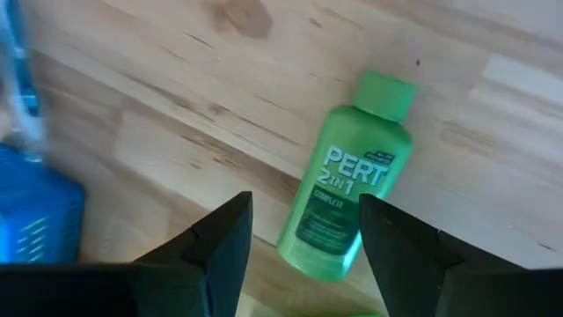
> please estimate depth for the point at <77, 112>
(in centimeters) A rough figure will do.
Roughly 18 centimeters.
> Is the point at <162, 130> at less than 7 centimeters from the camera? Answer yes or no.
no
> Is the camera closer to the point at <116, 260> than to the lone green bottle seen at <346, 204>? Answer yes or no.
no
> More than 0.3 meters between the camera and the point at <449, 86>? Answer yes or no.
no
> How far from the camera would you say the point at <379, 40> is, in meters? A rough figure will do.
I'd say 0.12 meters.
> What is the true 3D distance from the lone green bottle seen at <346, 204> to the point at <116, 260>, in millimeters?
About 183 millimeters apart.
